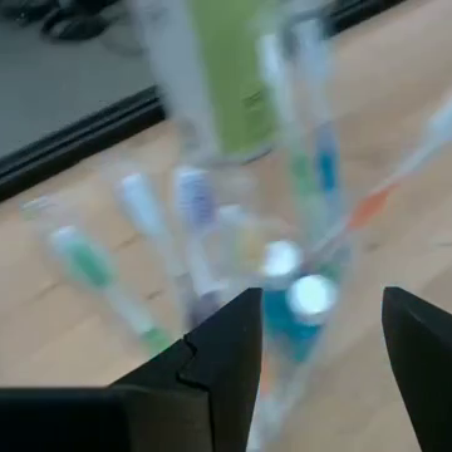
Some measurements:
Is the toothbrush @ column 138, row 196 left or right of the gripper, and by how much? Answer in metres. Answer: left 0.078 metres
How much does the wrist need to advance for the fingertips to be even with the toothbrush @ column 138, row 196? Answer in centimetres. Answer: 8.8 centimetres
